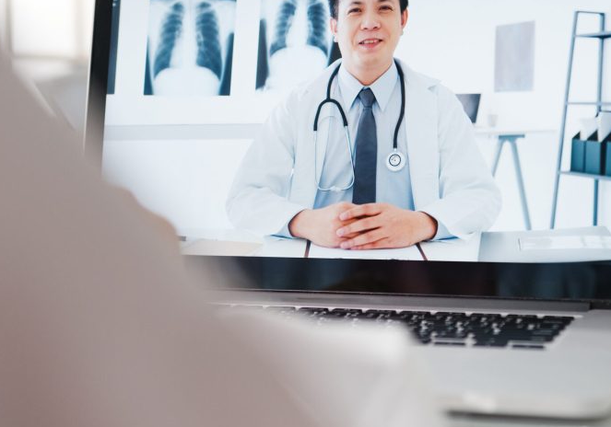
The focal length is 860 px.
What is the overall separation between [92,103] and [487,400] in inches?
19.1

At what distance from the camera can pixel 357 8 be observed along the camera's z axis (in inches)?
25.9

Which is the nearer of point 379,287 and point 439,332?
point 439,332

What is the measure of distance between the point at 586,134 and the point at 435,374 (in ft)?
0.93

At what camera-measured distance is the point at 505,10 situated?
0.62 m

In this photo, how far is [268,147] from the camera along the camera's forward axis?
0.66 meters

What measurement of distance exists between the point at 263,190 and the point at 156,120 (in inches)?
4.4

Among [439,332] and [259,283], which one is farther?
[259,283]

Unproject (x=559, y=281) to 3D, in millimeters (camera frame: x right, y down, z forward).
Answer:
(173, 46, 585)

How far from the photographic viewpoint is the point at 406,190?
629mm

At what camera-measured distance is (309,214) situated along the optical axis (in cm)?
64

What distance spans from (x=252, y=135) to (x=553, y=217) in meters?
0.23

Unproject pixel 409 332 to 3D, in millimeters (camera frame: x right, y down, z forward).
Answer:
(57, 66, 475)

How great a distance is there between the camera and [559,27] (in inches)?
24.0

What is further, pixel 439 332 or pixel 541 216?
pixel 541 216

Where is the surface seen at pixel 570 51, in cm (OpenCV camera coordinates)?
(19, -11, 60)

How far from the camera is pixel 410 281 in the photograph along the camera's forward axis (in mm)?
617

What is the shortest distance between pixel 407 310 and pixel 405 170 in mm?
111

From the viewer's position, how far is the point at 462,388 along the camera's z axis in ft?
1.15

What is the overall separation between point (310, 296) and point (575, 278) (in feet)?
0.61

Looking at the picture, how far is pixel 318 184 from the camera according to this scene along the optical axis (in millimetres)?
644
